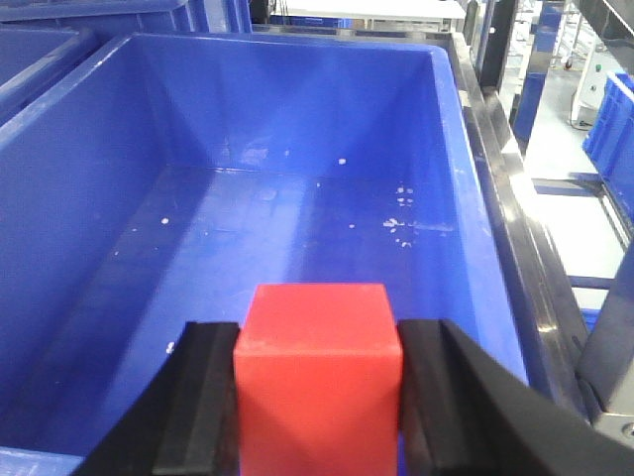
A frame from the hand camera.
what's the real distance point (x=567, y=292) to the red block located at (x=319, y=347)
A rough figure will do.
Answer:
Point (x=567, y=292) and the red block located at (x=319, y=347) are 45 cm apart.
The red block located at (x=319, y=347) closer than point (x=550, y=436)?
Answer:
No
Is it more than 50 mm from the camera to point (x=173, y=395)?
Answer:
Yes
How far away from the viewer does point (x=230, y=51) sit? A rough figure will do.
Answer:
Point (x=230, y=51) is at a depth of 53 cm.
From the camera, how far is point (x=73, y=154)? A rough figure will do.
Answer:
From where the picture was taken, point (x=73, y=154) is about 43 cm away.
